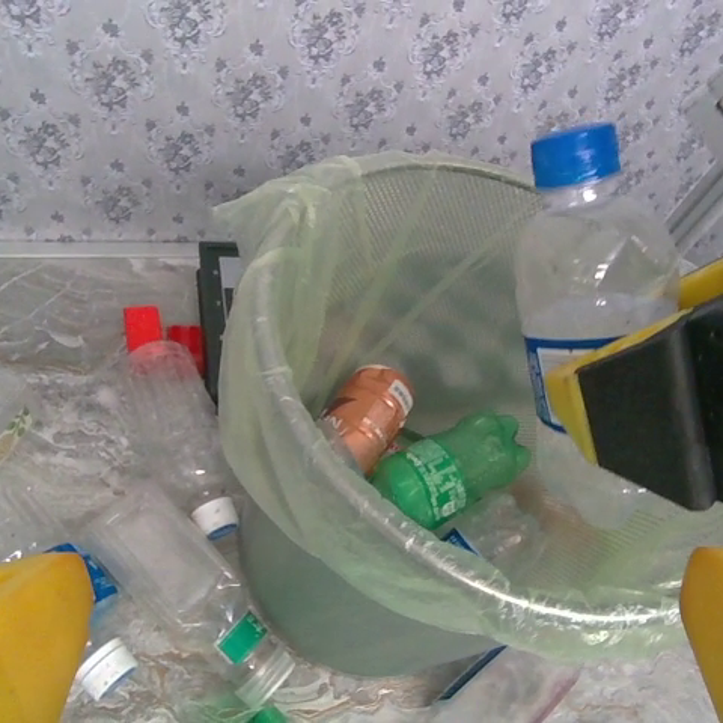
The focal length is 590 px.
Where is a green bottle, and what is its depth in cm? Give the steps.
Position in the image: (452, 467)
Opposite edges: (436, 434), (471, 504)
Span in pixels = sqrt((471 - 436)**2 + (504 - 434)**2) = 78 px
True span ~ 5.7 cm
Distance = focal length * true span / span in pixels = 590 * 5.7 / 78 = 43.1 cm
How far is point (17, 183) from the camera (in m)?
0.55
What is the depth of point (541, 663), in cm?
47.6
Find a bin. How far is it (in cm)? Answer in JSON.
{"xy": [378, 255], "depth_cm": 37.6}
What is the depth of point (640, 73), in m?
0.65
